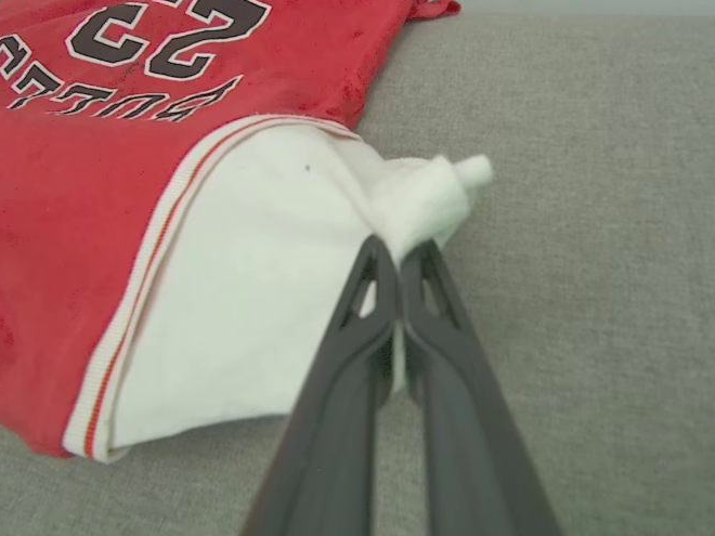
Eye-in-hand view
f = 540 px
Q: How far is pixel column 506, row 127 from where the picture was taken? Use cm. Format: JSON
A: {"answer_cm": 23.7}
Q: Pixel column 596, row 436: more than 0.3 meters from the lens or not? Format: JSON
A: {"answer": false}
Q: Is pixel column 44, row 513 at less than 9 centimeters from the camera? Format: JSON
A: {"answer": false}
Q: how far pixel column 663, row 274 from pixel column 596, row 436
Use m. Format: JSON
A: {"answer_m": 0.067}
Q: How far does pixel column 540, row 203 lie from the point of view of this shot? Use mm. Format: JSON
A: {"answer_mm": 209}
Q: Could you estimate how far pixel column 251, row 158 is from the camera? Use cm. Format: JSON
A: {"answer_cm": 16.0}
